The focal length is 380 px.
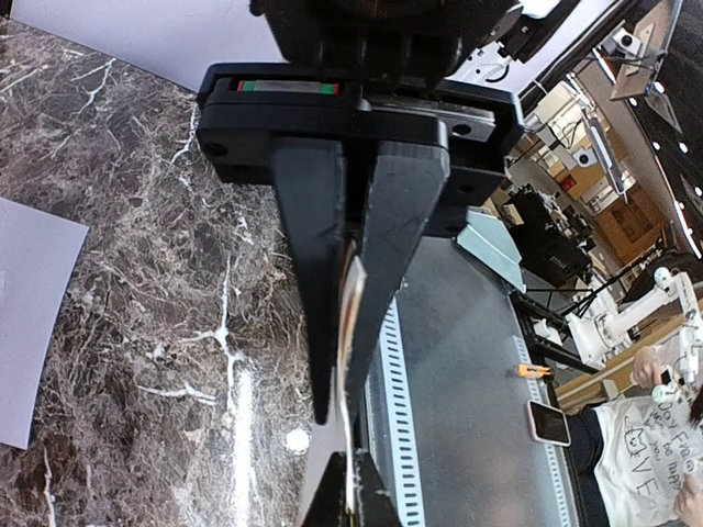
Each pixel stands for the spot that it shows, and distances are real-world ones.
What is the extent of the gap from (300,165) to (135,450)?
0.27 meters

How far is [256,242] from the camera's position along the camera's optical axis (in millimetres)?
448

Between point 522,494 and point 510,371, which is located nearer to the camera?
point 522,494

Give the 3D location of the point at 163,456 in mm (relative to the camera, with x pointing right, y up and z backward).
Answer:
(-141, -150, -247)

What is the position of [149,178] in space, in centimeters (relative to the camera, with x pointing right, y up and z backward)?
(-23.0, 10.3, -40.2)

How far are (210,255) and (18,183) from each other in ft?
0.77

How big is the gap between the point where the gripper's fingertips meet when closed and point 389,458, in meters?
0.32

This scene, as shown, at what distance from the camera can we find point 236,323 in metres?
0.37

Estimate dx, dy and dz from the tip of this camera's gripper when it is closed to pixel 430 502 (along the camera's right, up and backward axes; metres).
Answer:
(0.015, 0.006, 0.027)

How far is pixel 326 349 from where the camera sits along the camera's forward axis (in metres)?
0.10

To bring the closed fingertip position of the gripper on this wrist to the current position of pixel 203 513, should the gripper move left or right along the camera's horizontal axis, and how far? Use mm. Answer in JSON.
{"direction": "left", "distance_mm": 111}

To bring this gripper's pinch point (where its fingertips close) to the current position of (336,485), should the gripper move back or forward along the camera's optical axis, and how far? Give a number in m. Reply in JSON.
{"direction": "back", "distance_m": 0.019}

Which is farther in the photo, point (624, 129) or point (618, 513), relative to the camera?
point (624, 129)

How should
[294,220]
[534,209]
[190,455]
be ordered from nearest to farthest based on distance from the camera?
[294,220] < [190,455] < [534,209]

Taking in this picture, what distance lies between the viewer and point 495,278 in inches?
32.15

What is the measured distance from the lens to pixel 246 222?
1.502 feet

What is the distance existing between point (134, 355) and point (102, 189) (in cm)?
19.4

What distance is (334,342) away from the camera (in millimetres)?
98

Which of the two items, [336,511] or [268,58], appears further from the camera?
[268,58]

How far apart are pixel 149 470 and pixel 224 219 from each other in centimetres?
29.5

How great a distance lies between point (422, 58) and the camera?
0.06 m

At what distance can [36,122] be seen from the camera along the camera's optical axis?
0.33m

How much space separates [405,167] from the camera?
94 mm

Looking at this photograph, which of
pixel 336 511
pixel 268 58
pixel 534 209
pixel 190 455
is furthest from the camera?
pixel 534 209

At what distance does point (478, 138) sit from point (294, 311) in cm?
33.7

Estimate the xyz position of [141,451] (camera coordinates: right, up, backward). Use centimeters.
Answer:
(-15.6, -14.5, -23.9)

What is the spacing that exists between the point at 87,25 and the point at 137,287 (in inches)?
21.38
